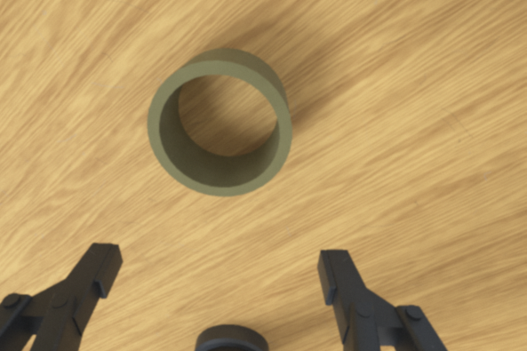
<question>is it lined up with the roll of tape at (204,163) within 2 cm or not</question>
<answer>No.</answer>
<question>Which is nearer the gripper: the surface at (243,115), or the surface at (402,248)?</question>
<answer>surface at (243,115)</answer>
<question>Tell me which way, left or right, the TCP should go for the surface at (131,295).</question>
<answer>left</answer>
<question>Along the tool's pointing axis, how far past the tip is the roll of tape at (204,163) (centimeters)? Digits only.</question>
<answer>11.9</answer>
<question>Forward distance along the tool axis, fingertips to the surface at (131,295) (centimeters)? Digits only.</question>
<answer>13.6</answer>
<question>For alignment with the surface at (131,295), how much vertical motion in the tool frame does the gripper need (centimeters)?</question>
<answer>down by 21.0</answer>
